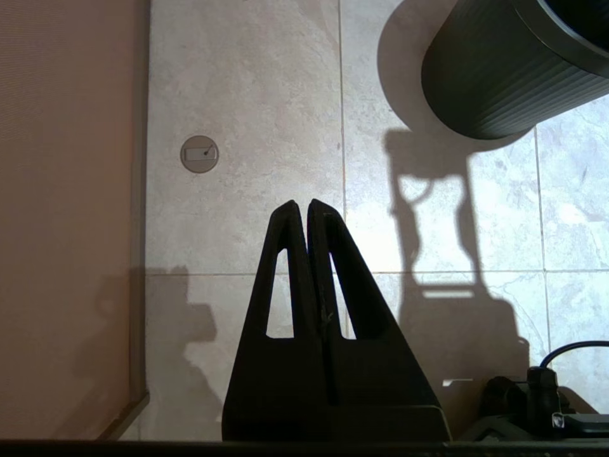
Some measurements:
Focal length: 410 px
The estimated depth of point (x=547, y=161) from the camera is 26.8 in.
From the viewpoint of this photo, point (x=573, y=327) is 25.9 in away.
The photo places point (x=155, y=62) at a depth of 24.8 in.
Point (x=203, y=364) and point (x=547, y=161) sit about 24.3 in from each other.
